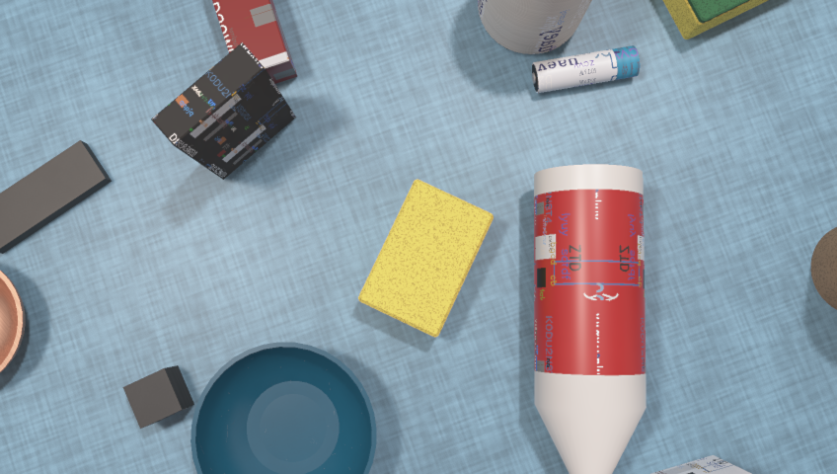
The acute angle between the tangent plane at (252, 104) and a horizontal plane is 90 degrees.
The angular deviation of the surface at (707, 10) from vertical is 90 degrees.
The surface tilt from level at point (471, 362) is 0 degrees.
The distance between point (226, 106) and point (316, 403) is 20.6 cm.
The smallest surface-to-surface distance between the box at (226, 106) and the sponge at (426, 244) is 9.6 cm.
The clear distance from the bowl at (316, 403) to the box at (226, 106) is 11.8 cm.
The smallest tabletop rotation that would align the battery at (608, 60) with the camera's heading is 84 degrees.
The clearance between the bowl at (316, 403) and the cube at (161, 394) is 1.3 cm.
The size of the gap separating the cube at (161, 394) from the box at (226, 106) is 13.0 cm.
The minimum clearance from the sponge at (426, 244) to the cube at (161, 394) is 13.1 cm.
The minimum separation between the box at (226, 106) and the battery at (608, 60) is 16.5 cm.
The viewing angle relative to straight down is 6 degrees.
